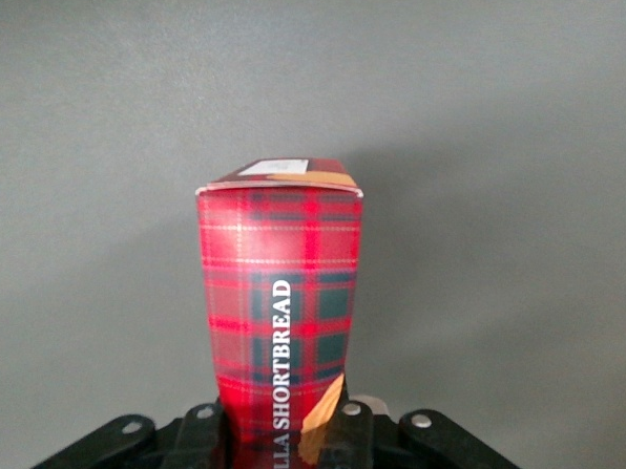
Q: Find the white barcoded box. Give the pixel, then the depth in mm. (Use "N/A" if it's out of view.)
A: N/A
Q: Assess if the box is at a larger distance from the camera than the point at (x=164, y=172). True or false? (Use "N/A" if it's out of view.)
A: False.
Q: farther from camera: the point at (x=204, y=236) or the point at (x=346, y=7)? Use a full sentence.
A: Of the point at (x=204, y=236) and the point at (x=346, y=7), the one sitting further away is the point at (x=346, y=7).
Q: Work out how far the point at (x=524, y=353) is from the camera's viewpoint. Use a full sentence.
A: From the viewpoint of this photo, the point at (x=524, y=353) is 374 mm away.
